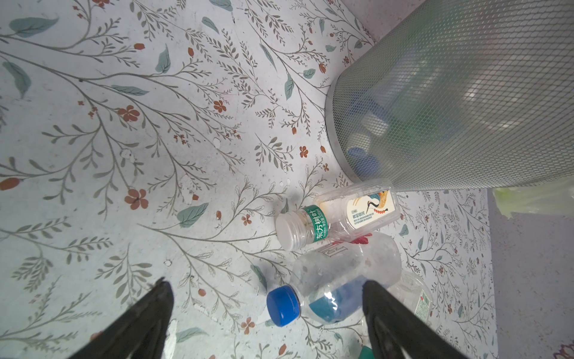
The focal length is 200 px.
Of the white-capped bottle seen at (341, 214) and point (430, 276), the lower depth value goes to the white-capped bottle seen at (341, 214).
By my estimate, point (433, 11) is 20.0 centimeters from the camera.
Measured point to point, the white-capped bottle seen at (341, 214) and point (506, 93) are 16.4 centimeters apart.
Point (183, 11) lies at roughly 23.2 centimeters from the camera.
The nearer to the camera, of point (506, 93) and point (384, 109), is point (506, 93).
Out of point (462, 212) and point (103, 96), closest to the camera is point (103, 96).
The distance of point (384, 109) from point (183, 11) is about 26.0 centimeters.
